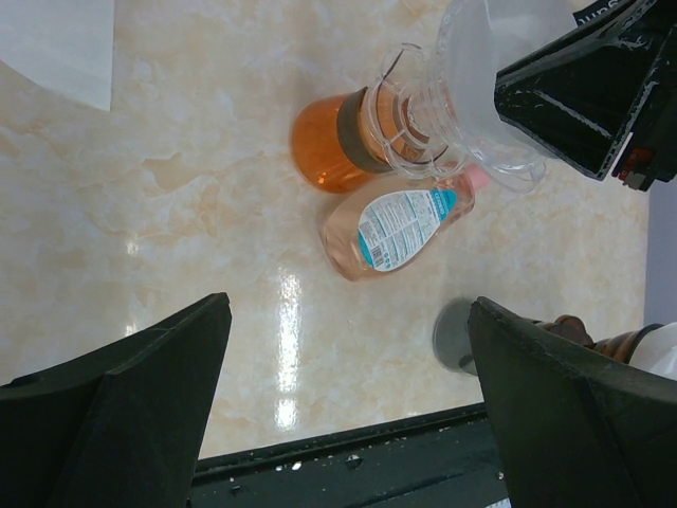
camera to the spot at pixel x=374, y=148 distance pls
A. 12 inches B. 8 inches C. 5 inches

A. 12 inches

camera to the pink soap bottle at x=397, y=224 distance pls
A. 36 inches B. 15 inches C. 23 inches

B. 15 inches

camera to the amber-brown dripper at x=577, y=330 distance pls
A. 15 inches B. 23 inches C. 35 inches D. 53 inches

A. 15 inches

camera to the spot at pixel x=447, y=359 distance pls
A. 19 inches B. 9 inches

A. 19 inches

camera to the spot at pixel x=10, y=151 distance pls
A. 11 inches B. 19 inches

A. 11 inches

